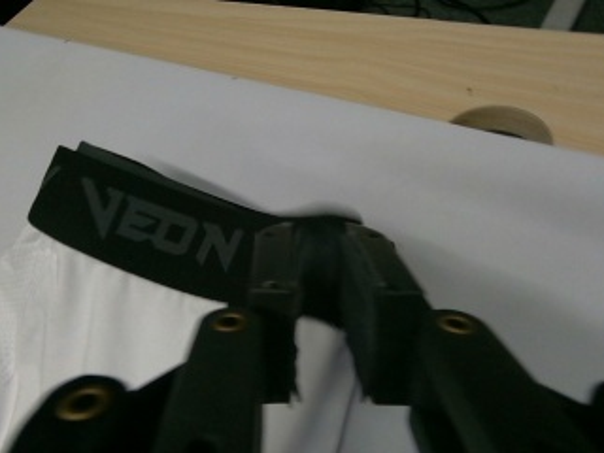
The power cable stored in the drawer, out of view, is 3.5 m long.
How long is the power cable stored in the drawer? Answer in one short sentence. The power cable in the drawer is 3.5 m long.
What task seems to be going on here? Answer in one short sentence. The gripper seems to be handling a white garment by its black waistband.
Let me know the depth of the wooden table at (350, 57). ~26.3 centimeters
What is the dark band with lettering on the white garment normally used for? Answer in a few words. Holding the garment up at the waist
Work out which of the spot at pixel (301, 29) and the spot at pixel (2, 202) is closer to the camera. the spot at pixel (2, 202)
Please tell me the depth of the spot at pixel (214, 27) as seen from the camera. ~33.1 centimeters
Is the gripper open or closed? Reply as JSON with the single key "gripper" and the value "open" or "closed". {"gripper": "closed"}
Tell me the distance from the viewpoint to the bunched waistband at (150, 231). ~15.8 centimeters
